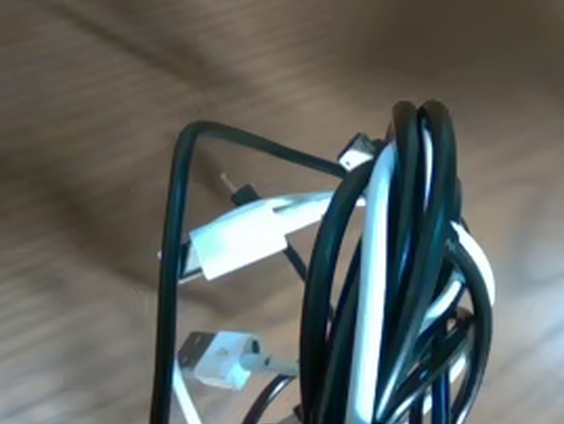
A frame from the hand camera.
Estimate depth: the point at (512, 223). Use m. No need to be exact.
The point at (512, 223) sits about 0.33m away.

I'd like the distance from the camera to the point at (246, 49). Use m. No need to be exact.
0.25m.

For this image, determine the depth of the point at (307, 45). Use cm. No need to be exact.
27cm or so.

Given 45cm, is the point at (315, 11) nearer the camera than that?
Yes

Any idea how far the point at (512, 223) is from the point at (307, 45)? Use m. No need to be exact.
Best guess: 0.14m.

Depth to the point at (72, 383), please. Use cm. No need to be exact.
Somewhere near 21cm.

